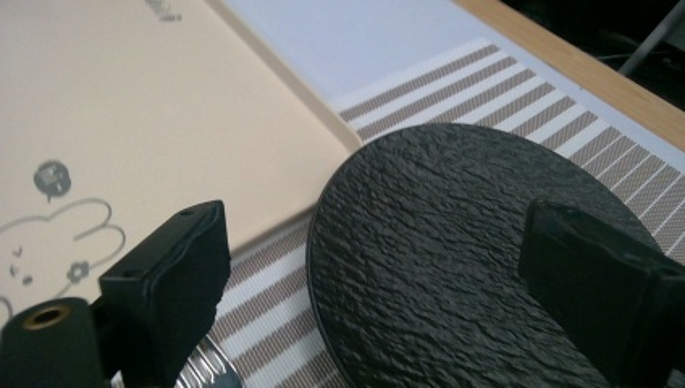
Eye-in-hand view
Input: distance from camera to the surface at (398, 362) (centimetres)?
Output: Approximately 16.9 cm.
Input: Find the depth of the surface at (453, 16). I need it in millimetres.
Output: It's about 387 mm away.
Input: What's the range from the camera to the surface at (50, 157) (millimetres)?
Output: I'd estimate 232 mm.
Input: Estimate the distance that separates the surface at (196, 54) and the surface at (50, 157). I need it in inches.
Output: Somewhere around 5.5 in.
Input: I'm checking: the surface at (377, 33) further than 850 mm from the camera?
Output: No.
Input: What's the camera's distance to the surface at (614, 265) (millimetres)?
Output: It's 66 mm away.
